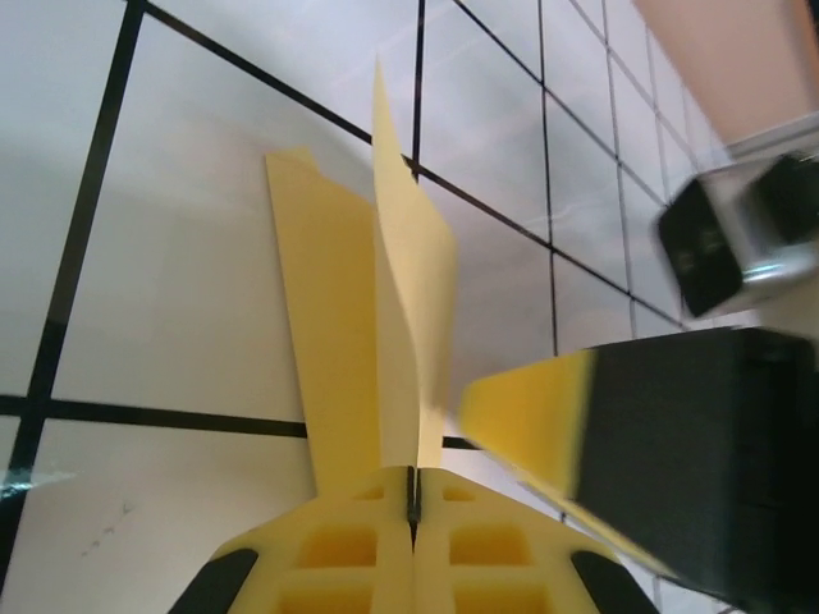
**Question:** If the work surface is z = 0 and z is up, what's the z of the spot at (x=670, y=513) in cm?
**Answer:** 7.6 cm

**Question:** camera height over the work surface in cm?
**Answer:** 12.0 cm

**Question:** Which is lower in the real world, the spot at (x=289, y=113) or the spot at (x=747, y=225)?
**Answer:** The spot at (x=289, y=113)

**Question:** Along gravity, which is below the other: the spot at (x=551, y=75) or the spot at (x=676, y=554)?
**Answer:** The spot at (x=551, y=75)

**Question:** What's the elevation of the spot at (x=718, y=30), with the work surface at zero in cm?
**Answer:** 4.3 cm

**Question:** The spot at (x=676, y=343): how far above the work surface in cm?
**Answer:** 8.1 cm

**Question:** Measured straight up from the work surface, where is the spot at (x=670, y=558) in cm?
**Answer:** 7.5 cm

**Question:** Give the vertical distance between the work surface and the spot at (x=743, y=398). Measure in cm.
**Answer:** 9.1 cm

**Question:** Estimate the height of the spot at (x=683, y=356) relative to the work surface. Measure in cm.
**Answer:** 8.2 cm

